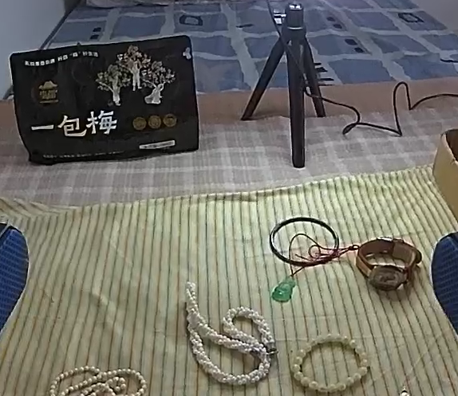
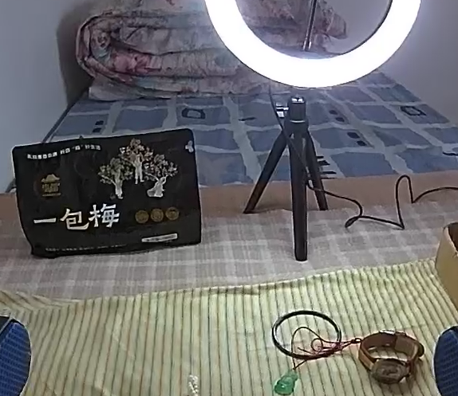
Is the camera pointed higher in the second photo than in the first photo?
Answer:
yes
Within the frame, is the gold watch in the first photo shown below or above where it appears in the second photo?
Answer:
above
